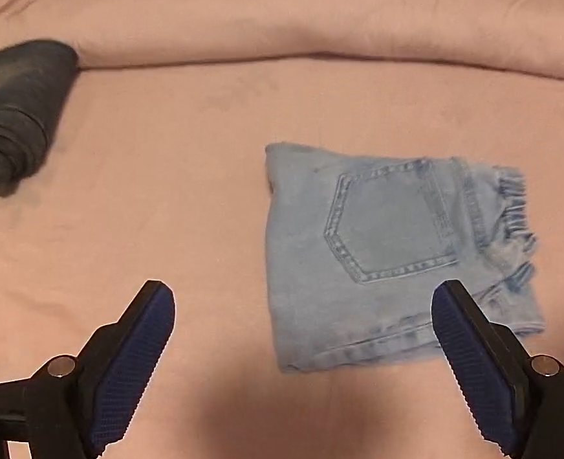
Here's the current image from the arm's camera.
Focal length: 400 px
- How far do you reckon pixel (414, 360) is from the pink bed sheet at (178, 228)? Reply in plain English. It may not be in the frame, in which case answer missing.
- The distance from pixel (414, 360) to the pink bed sheet at (178, 228) is 0.233 metres.
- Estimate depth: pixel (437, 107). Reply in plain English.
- From where the picture was taken, pixel (437, 107) is about 0.421 metres away.
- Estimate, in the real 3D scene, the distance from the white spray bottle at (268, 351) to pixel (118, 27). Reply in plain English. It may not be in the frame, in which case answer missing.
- missing
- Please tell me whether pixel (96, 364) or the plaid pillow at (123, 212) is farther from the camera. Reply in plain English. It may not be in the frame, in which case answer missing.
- missing
